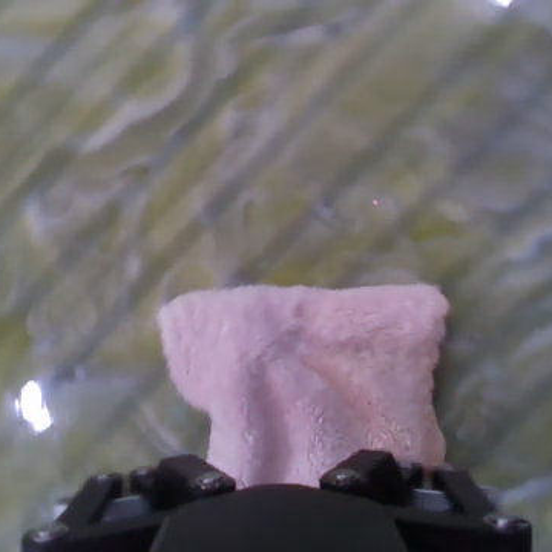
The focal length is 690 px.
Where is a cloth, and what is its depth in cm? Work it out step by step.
Location: (302, 362)
Endpoints: (177, 386), (431, 386)
Apparent size = 431 − 177 = 254 px
Actual size ≈ 13.0 cm
Depth = focal length × actual size / apparent size = 690 × 13.0 / 254 = 35.3 cm
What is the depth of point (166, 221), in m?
0.406
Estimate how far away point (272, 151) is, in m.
0.402
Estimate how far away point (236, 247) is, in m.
0.406
